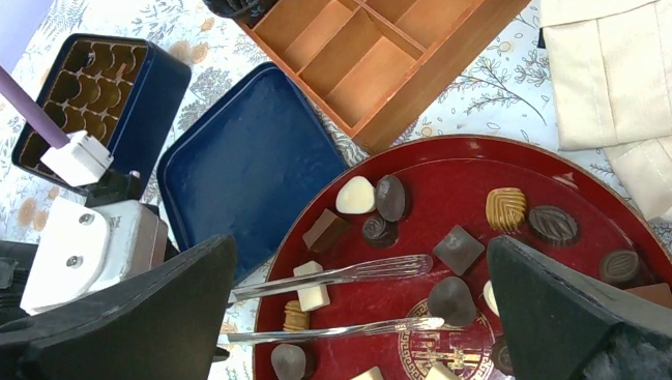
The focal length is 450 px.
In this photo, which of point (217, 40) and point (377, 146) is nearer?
point (377, 146)

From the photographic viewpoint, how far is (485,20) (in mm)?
341

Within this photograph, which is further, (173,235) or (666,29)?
(173,235)

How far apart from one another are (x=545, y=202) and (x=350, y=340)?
0.583 ft

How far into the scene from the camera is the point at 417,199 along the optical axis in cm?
35.2

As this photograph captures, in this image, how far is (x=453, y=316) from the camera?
296 millimetres

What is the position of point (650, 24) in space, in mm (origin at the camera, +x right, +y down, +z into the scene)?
(196, -103, 264)

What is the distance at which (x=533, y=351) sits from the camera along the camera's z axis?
0.353 ft

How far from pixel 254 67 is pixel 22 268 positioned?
0.988 feet

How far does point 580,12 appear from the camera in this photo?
28.7 centimetres

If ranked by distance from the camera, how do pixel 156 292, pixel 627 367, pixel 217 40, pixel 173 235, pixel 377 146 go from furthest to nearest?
1. pixel 217 40
2. pixel 173 235
3. pixel 377 146
4. pixel 156 292
5. pixel 627 367

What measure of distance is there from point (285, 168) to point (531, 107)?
22.4 centimetres

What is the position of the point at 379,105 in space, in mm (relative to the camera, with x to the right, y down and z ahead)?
(34, -65, 344)

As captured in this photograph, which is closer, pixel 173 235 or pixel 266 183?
pixel 266 183

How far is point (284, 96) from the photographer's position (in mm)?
456

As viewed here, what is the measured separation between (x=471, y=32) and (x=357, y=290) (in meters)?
0.221

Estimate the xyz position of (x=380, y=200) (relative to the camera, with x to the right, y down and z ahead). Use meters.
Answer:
(0.035, 0.008, 0.344)

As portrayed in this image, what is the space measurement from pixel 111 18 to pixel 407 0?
480 mm

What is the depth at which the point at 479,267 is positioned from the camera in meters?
0.309

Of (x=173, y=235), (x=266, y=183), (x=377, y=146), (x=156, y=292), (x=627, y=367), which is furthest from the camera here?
(x=173, y=235)

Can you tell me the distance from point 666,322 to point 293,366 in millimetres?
307

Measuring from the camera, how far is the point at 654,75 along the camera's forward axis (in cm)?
26.4

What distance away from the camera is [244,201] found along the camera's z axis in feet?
1.455
